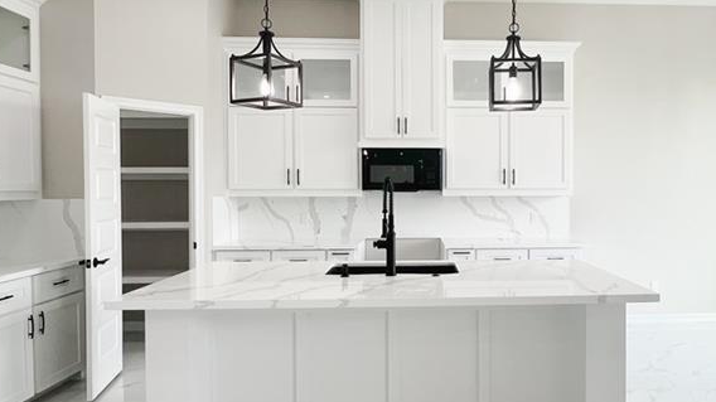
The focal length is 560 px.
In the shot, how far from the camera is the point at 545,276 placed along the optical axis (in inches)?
102

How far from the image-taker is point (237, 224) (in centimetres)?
524

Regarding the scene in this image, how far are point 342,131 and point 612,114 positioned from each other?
252cm

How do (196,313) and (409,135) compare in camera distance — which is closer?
(196,313)

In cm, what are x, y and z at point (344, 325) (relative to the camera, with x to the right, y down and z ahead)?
(-4, 59, 268)

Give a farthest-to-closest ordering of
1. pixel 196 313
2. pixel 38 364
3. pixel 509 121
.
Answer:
pixel 509 121, pixel 38 364, pixel 196 313

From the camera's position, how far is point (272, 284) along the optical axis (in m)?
2.58

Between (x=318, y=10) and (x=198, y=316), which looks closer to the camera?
(x=198, y=316)

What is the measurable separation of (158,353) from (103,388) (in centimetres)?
167

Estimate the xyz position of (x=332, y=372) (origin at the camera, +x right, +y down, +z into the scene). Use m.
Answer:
(-0.10, 0.81, 2.70)

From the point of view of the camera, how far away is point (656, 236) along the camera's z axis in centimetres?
493

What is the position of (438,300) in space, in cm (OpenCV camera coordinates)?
(33, 39, 217)

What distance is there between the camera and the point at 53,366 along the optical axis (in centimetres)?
382

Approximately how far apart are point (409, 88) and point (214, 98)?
1.60 metres

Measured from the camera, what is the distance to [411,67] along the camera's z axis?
4687 mm

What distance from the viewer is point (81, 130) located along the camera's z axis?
4220mm

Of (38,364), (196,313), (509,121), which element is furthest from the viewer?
(509,121)

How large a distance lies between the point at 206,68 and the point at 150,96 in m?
0.50

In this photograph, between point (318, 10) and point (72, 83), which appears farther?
point (318, 10)

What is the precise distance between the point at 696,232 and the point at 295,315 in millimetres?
4143

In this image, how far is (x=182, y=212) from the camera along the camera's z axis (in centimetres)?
548

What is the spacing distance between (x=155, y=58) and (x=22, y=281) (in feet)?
5.85

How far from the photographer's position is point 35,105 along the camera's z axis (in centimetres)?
415
